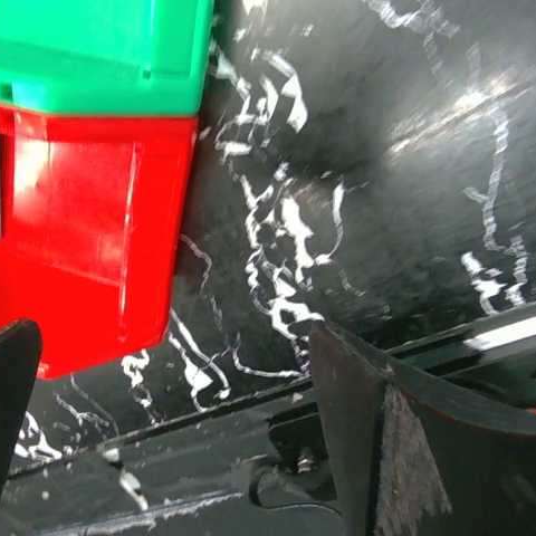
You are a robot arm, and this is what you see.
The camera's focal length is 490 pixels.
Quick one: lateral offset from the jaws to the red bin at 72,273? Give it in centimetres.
left 6.4
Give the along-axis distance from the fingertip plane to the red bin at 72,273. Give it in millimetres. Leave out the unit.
103
